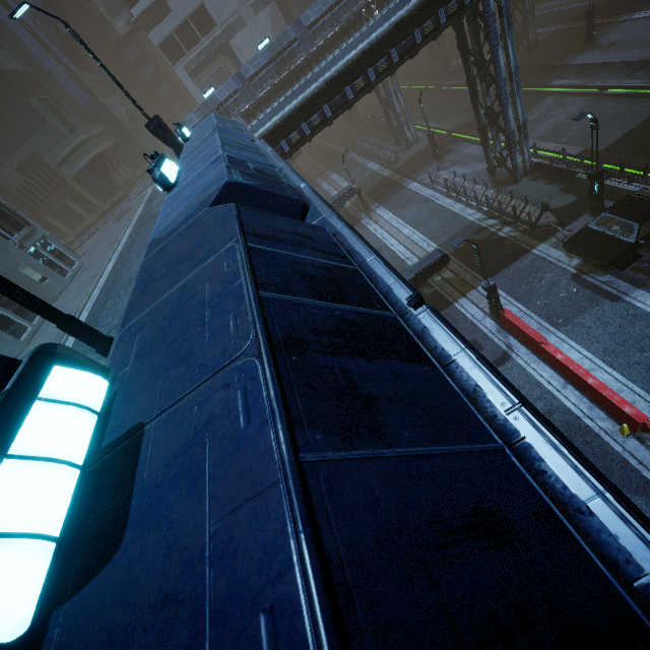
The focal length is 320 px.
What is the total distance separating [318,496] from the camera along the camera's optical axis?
33.7 inches

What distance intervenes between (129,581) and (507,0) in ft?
78.6

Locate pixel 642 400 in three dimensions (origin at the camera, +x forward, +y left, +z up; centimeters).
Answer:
(1170, -1143, -272)

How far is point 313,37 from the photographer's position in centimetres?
2569

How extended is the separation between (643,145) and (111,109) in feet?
171

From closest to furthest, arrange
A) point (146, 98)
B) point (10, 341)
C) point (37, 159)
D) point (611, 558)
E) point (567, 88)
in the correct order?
1. point (611, 558)
2. point (10, 341)
3. point (567, 88)
4. point (37, 159)
5. point (146, 98)

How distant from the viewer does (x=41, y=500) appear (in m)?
1.20

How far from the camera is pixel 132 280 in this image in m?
11.7

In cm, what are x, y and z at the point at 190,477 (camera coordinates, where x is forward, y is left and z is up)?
(108, 45, -51)

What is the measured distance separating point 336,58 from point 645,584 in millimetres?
21381

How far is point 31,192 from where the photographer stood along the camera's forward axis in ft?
105

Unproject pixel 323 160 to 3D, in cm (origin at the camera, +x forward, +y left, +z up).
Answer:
(4547, 21, 2295)

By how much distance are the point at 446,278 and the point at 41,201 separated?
39480 mm

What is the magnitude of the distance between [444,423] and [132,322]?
2.21m

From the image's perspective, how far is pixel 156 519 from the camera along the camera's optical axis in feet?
3.43

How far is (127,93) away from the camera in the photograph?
11.1 m

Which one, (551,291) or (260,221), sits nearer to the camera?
(260,221)

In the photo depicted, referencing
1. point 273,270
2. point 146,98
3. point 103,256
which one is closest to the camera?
point 273,270

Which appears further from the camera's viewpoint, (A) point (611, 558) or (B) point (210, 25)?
(B) point (210, 25)

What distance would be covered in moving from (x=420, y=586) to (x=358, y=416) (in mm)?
500

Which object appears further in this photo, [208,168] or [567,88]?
[567,88]

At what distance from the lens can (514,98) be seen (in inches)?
731

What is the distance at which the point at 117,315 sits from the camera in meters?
10.1
